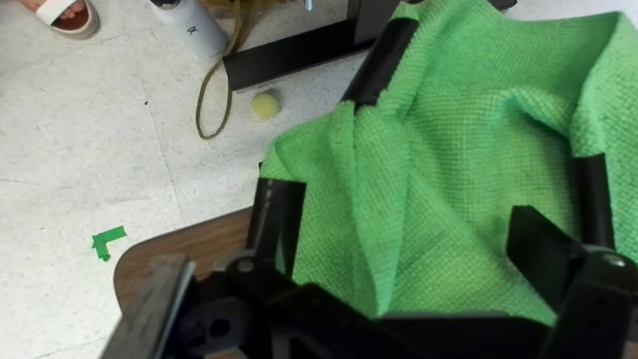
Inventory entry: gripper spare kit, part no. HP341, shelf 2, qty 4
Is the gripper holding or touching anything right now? Its black fingers appear to be touching the green fabric.
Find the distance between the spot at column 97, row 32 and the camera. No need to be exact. 88 cm
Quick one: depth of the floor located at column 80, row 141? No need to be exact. 90 cm
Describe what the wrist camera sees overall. Green woven fabric fills much of the right side, with dark gripper parts along the bottom edge and a brown wooden surface beneath. Behind it is a pale speckled floor with a bottle, a looped cord, a small round yellowish object and some tape. Part of a person's foot in a sandal shows at the top left.
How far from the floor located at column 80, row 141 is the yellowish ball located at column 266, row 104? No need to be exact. 41 cm
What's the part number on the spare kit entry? HP341
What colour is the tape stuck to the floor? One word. Green
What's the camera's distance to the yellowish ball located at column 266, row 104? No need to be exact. 84 cm
